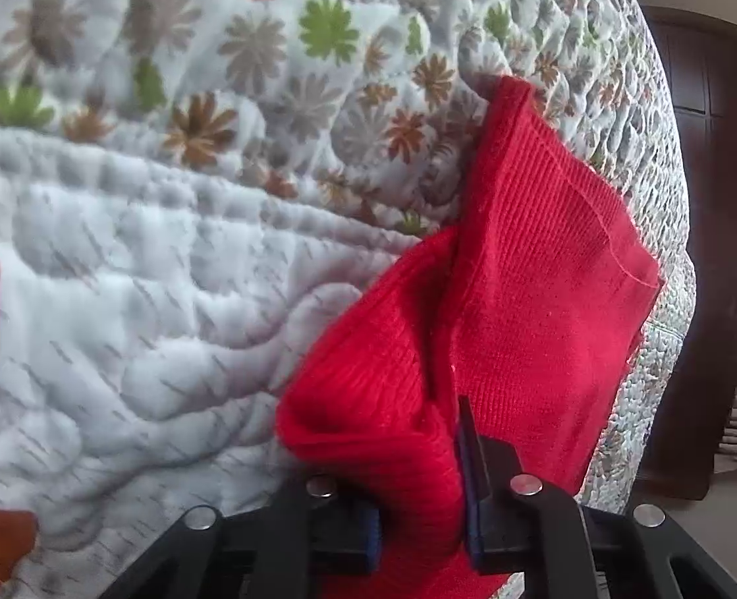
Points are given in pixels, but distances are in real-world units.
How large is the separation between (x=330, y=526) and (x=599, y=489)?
73.3cm

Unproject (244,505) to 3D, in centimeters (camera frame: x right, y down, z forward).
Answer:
(-3.9, 6.0, 10.4)

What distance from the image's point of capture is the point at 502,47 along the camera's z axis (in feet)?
0.33

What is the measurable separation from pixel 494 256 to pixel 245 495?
0.10m

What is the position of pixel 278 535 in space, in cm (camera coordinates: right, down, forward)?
(-1.7, 4.0, 6.0)

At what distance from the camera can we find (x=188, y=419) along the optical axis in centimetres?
8.5

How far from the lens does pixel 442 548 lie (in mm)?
72

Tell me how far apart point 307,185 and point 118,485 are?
83 mm

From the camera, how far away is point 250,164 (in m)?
0.07

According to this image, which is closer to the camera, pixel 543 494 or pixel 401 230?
pixel 543 494

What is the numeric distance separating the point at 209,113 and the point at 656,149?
0.28m

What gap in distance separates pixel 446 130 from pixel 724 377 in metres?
1.51

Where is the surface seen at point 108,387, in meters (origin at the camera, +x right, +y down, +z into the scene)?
(-0.052, 0.017, 0.066)

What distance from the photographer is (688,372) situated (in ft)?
3.45

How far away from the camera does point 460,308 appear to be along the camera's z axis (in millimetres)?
111

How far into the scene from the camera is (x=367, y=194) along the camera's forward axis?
9.9 cm

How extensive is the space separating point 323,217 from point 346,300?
0.03 metres

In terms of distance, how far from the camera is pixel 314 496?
7.1 cm

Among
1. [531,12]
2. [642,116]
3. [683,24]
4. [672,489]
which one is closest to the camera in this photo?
[531,12]

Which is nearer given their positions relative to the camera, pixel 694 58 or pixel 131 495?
pixel 131 495

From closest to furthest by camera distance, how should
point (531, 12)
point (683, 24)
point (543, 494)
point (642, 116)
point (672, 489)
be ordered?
point (543, 494) → point (531, 12) → point (642, 116) → point (683, 24) → point (672, 489)

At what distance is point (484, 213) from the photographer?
0.367 feet

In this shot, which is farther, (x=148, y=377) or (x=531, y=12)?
(x=531, y=12)
